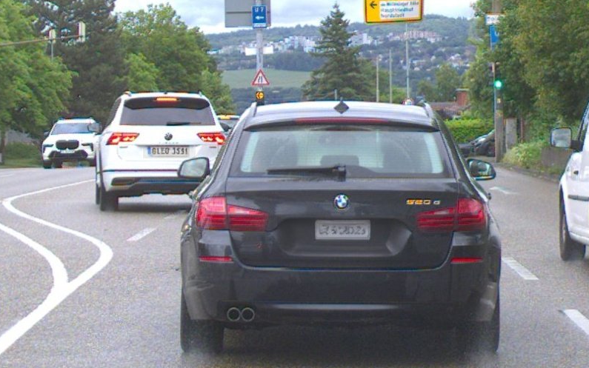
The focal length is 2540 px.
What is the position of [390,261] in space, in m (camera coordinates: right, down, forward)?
(0.51, 0.40, 13.33)

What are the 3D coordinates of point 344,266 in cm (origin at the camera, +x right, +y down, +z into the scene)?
(27, 43, 1339)

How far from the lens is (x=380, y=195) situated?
13393mm

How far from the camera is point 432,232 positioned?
1334 centimetres

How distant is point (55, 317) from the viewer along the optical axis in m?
17.4

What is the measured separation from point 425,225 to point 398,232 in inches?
6.0

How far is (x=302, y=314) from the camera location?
1325cm

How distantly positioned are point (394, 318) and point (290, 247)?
0.66 m

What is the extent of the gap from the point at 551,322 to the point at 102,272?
5.47 m

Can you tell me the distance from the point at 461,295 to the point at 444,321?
167 millimetres

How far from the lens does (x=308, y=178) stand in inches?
530

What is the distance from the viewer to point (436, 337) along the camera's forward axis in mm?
14168

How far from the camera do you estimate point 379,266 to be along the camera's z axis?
13304 mm

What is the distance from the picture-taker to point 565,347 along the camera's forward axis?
15.3 metres

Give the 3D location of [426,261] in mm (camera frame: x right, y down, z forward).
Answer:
(691, 401, 13340)

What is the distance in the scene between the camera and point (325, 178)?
13407 millimetres
